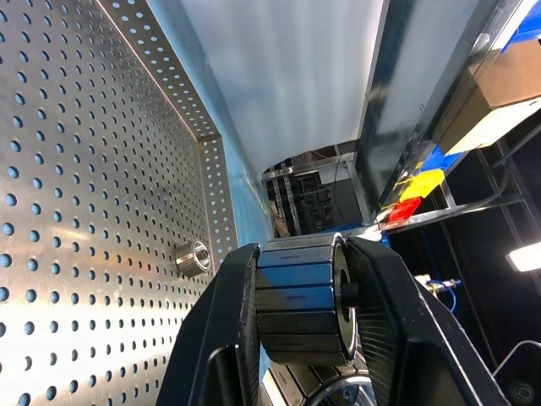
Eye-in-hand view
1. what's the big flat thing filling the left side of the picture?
it's a shiny metal panel full of small round holes.
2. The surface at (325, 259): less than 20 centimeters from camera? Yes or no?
yes
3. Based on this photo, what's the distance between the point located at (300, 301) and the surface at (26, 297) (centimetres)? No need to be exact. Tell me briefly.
Best guess: 17 centimeters.
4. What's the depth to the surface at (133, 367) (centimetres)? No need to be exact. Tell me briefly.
27 centimeters, roughly.
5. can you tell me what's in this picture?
a black gripper holds a ribbed, dark round object near a perforated metal panel, with a small metal cylinder, colored bins and a cardboard box also in view.
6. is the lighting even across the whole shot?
no, the metal on the left is brightly lit while the background on the right is very dark apart from a bright light.
